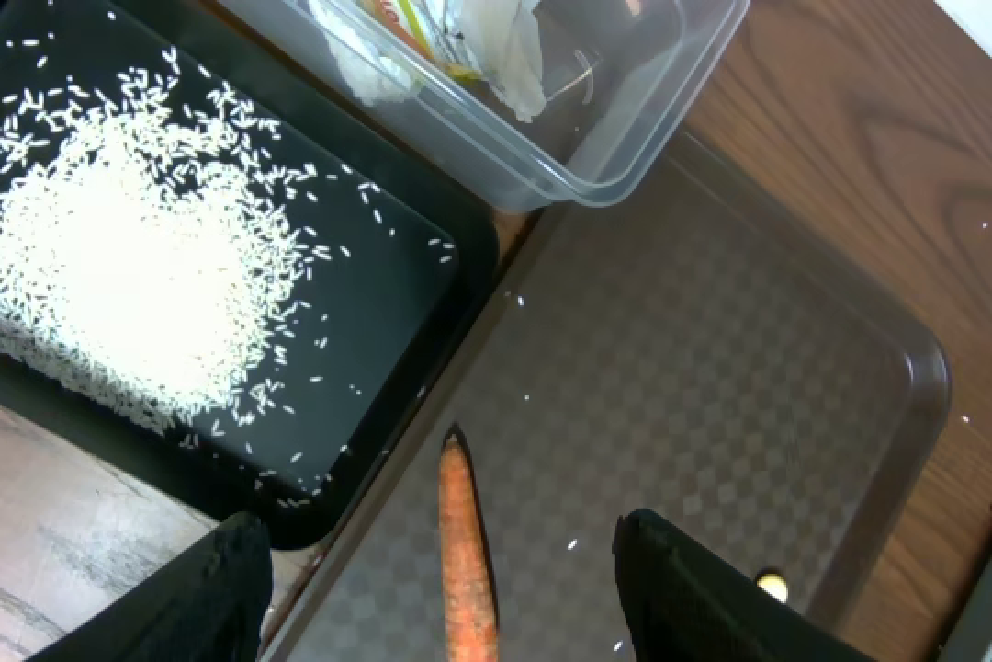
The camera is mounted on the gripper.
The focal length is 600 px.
Operator: My fingers vs the black tray at (x=399, y=296): how far apart, left to right (cm)? Roughly is fine. Don't use digits.
Robot: left: two centimetres
Operator: Please estimate how far the black tray at (x=399, y=296) lies ahead of the gripper tips along its pointing axis. Answer in cm. Roughly is fine. Don't use digits.
Robot: twenty-three centimetres
